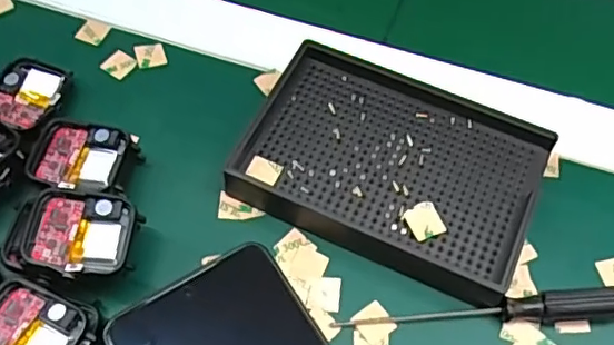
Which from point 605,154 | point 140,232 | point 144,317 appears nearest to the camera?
point 144,317

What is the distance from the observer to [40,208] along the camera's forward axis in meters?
0.275

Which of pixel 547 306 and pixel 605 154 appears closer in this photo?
pixel 547 306

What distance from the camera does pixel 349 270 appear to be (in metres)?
0.292

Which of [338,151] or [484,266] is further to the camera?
[338,151]

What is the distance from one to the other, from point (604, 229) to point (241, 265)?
17.4cm

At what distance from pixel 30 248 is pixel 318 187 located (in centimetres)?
12.8

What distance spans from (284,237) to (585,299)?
0.445 ft

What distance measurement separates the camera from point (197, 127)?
0.330 m

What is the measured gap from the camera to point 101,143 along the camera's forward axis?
1.004 feet

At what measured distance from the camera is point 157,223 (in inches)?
11.83

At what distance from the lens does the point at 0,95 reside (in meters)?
0.329

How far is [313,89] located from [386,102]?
0.126 ft

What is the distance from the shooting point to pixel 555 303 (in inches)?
10.81

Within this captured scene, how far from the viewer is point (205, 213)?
30.6 cm

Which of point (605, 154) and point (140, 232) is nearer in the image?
point (140, 232)

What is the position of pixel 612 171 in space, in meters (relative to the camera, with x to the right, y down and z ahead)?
(0.156, 0.000, 0.326)

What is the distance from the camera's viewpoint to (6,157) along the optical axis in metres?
0.299

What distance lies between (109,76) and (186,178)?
0.263ft

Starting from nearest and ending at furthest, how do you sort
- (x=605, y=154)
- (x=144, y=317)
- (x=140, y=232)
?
(x=144, y=317) < (x=140, y=232) < (x=605, y=154)

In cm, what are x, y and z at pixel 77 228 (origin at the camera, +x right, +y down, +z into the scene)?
(-9.9, 2.4, 27.5)

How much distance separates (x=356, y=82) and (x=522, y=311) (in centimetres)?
13.8

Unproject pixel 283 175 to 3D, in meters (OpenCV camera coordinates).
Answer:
(-0.011, 0.001, 0.302)
